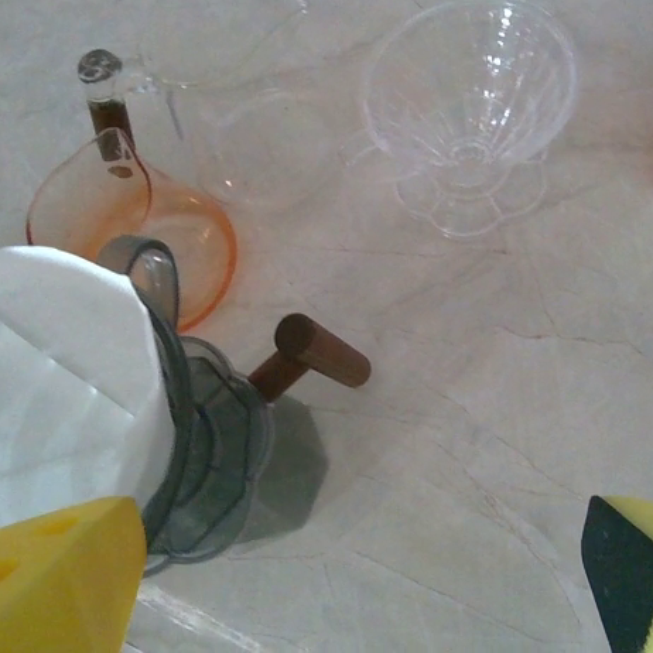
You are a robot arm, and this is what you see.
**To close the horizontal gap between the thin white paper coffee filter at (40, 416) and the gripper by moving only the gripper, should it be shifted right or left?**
left

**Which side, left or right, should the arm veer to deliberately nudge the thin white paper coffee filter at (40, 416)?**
left

